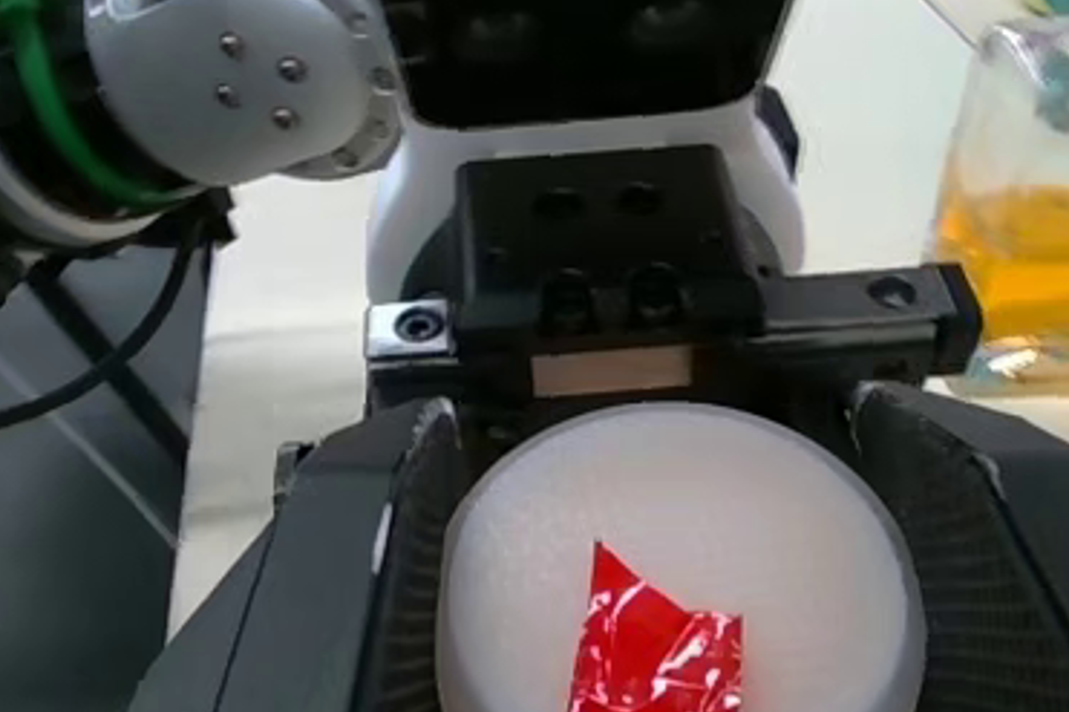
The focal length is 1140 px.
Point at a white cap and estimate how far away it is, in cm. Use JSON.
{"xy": [727, 508], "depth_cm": 8.9}
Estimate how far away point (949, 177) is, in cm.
39.1
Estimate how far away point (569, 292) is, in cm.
12.3
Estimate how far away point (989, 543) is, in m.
0.07
